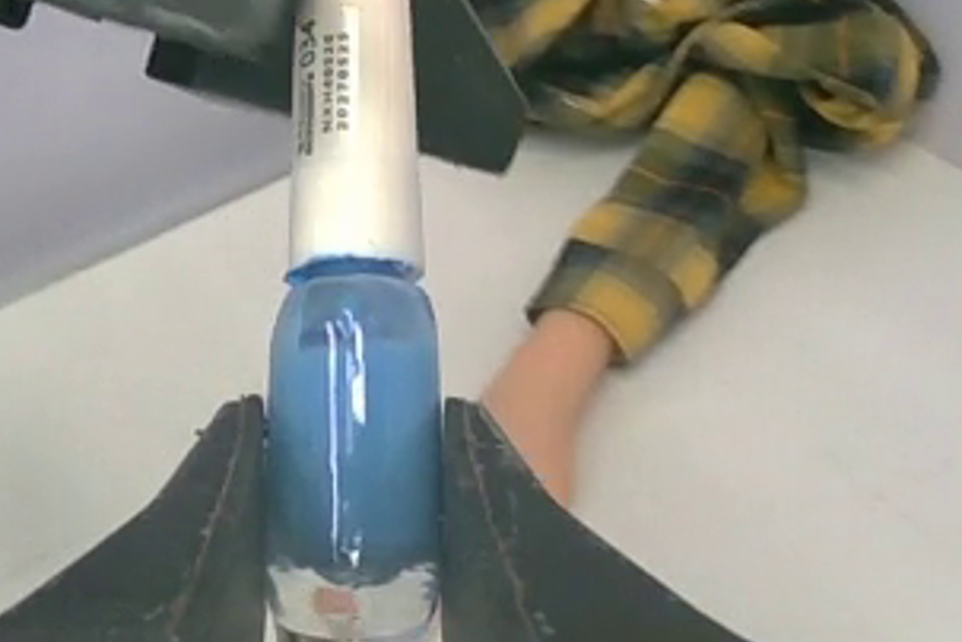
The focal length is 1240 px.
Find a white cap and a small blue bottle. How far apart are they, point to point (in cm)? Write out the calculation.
White cap: pixel (354, 30), depth ≈ 14.6 cm
Small blue bottle: pixel (354, 382), depth ≈ 13.3 cm
Offset in the image plane ≈ 4.0 cm
Depth offset = 14.6 − 13.3 = 1.3 cm
Distance = √(offset in the image plane² + depth offset²) = √(4.0² + 1.3²) = 4.2 cm
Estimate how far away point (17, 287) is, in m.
0.881
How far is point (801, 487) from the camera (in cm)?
65.1
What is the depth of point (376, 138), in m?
0.146
